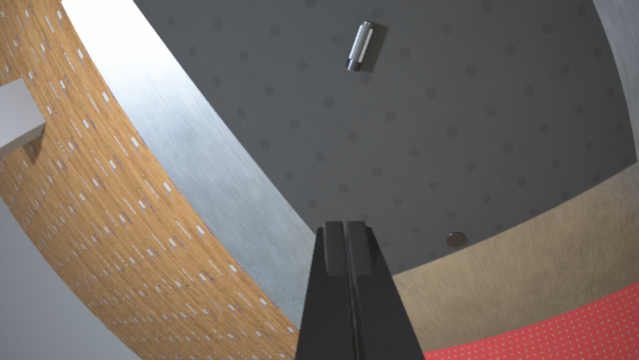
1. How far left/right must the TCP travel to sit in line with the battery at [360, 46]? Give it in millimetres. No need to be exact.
39 millimeters right.
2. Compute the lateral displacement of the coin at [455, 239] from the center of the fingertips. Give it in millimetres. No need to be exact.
172 millimeters right to line up with the coin at [455, 239].
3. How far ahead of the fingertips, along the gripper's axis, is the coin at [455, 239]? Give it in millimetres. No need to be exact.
188 millimeters more.
